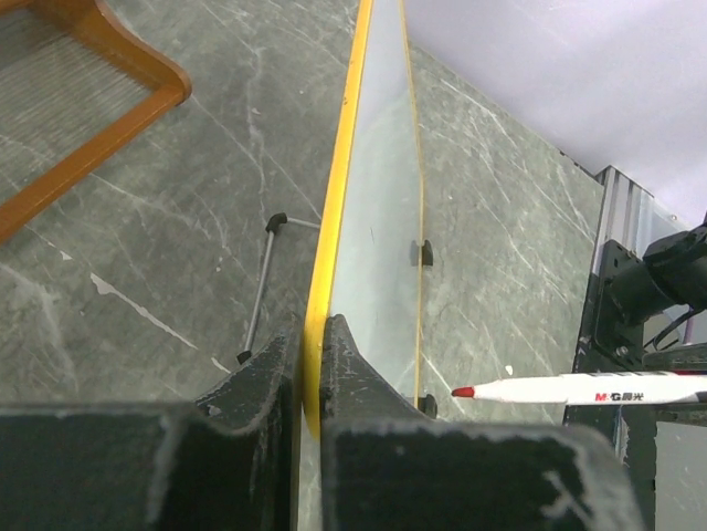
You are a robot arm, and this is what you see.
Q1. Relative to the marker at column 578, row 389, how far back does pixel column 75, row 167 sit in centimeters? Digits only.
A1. 22.4

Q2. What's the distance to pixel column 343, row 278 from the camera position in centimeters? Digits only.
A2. 16.3

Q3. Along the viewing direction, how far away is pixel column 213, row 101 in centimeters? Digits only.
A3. 50.6

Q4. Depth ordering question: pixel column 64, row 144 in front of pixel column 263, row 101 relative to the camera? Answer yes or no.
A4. Yes

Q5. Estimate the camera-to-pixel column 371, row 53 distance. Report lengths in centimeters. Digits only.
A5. 23.1

